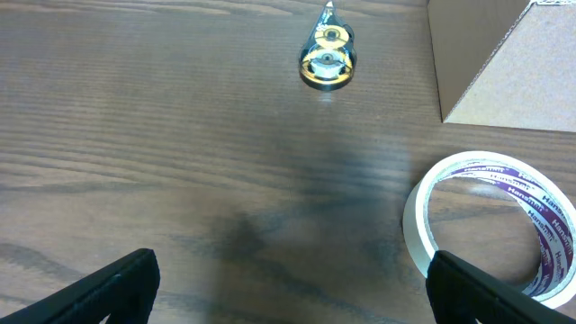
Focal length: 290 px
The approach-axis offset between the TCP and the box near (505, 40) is 92 mm.
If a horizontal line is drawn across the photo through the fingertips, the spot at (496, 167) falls above it.
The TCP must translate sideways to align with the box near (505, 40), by 112 mm right.
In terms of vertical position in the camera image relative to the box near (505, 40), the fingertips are further down.
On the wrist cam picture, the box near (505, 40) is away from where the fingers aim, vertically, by 63 mm up.
